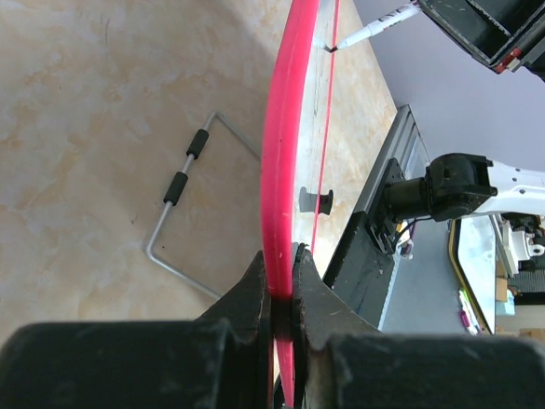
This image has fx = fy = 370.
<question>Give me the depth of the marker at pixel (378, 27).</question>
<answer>29.5 centimeters</answer>
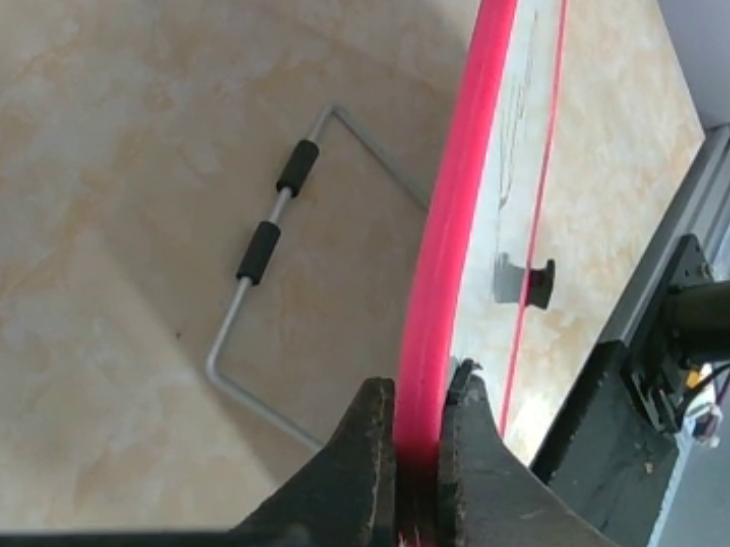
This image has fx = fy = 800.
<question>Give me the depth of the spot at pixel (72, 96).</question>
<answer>28.1 centimeters</answer>
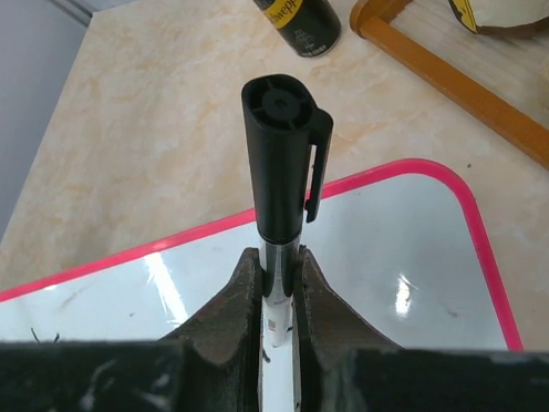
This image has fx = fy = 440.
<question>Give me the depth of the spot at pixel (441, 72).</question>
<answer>34.1 centimeters</answer>
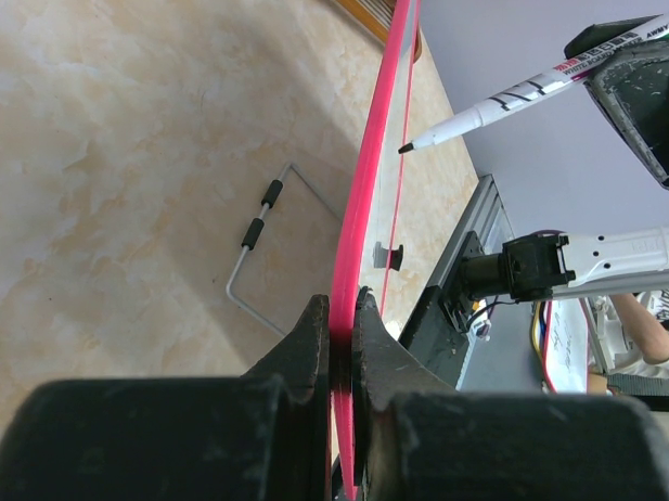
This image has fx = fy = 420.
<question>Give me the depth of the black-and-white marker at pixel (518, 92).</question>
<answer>17.2 centimeters</answer>
